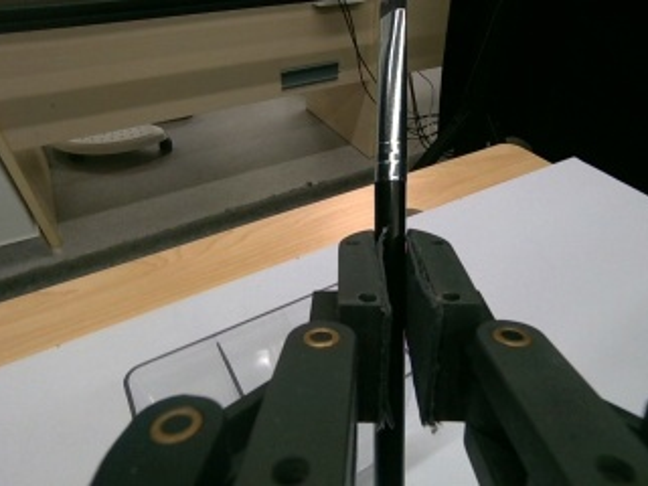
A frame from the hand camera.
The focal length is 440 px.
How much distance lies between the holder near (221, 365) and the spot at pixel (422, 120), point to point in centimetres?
about 186.3cm
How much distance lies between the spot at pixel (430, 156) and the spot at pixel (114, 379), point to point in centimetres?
about 136.3cm
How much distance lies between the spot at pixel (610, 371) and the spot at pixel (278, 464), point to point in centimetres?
about 34.6cm
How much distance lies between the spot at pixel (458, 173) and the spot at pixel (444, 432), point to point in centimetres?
about 36.9cm
